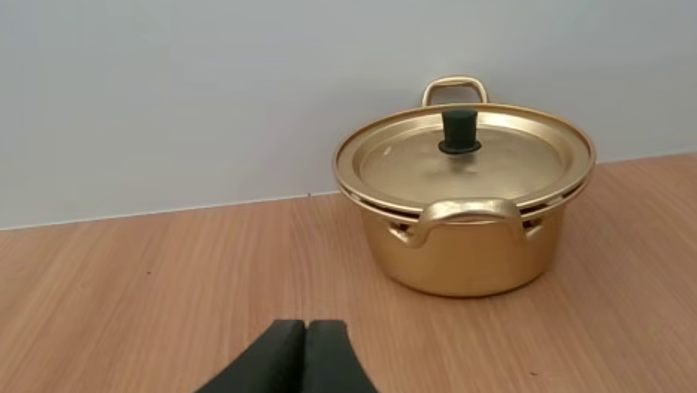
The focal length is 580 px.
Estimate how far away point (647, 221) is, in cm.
42.7
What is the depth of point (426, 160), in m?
0.375
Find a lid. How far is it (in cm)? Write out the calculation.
Pixel: (429, 154)
Endpoints: (340, 149), (589, 139)
Size in the image = √((589 − 340)² + (149 − 139)²) = 249 px
Real size ≈ 16.8 cm
Distance = focal length × real size ÷ size in the image = 580 × 16.8 ÷ 249 = 39.1 cm
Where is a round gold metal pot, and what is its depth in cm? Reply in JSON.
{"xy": [461, 221], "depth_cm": 31.2}
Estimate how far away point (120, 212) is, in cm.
50.8
